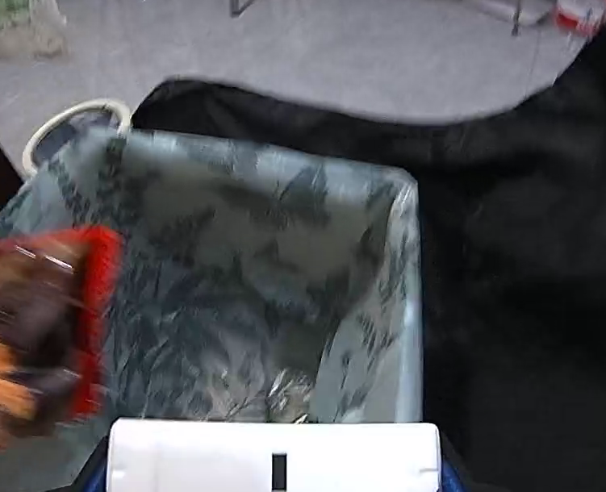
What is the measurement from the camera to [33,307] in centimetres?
13.3

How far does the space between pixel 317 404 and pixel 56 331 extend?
0.24 meters

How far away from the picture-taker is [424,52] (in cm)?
139.8

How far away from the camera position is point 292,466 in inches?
3.70

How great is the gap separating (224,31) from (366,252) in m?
1.52

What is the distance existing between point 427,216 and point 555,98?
13.7 centimetres

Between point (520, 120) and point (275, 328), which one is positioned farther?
point (275, 328)

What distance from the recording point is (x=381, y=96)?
1.26 metres

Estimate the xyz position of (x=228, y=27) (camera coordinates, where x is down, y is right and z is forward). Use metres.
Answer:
(-0.778, -0.248, 1.621)

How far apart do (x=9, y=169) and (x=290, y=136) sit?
0.25 meters

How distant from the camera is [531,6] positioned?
1.53 meters

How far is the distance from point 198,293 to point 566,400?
277 millimetres

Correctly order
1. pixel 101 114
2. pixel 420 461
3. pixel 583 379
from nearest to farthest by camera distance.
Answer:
pixel 420 461 < pixel 583 379 < pixel 101 114

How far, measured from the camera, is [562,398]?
0.811ft

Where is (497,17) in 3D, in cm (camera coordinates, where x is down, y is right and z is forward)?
(-83.3, 69.3, 155.0)

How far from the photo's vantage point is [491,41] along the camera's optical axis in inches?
56.60

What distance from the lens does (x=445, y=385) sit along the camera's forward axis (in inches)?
12.36

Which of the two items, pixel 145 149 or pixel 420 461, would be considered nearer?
pixel 420 461

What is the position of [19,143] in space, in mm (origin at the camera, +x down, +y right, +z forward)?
(-343, -857, 1332)

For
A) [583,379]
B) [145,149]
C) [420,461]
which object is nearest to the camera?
[420,461]

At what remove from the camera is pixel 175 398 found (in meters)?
0.36

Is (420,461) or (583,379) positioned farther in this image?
(583,379)

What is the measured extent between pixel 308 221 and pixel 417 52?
50.51 inches
